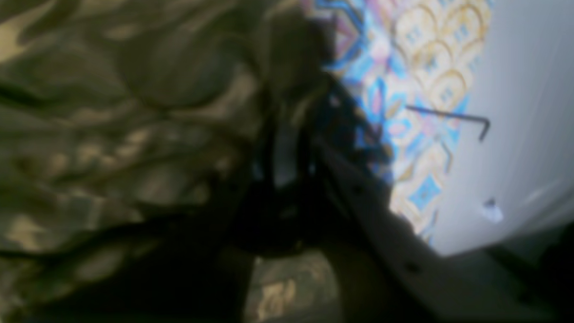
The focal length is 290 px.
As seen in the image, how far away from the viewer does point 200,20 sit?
15.5cm

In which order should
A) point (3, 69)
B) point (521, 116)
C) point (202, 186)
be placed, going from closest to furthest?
point (3, 69), point (202, 186), point (521, 116)

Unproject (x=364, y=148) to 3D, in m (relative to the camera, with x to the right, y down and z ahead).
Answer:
(0.060, -0.010, 0.223)

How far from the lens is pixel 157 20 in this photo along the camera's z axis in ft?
0.491

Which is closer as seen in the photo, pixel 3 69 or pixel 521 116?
pixel 3 69

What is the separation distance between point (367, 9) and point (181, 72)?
0.119m

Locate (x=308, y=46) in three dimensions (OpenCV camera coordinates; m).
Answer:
(0.014, -0.071, 0.178)

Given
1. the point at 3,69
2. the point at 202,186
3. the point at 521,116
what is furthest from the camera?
the point at 521,116

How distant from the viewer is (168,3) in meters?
0.148

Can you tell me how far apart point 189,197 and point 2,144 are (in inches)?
3.51

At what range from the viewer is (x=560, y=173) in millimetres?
323

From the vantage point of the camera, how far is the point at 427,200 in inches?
10.69

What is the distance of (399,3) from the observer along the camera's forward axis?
0.182m

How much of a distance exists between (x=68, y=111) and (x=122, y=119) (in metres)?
0.023

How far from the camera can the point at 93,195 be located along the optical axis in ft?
0.520

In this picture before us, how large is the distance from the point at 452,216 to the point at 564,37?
0.183 meters

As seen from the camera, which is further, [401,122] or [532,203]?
[532,203]

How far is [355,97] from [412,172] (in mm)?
95

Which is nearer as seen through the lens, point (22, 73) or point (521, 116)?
point (22, 73)

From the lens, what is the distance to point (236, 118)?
183mm

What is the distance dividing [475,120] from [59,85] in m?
0.289

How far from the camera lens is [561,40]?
23.6 cm

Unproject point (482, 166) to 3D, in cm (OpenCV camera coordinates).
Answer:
(19.0, 0.5, 27.5)
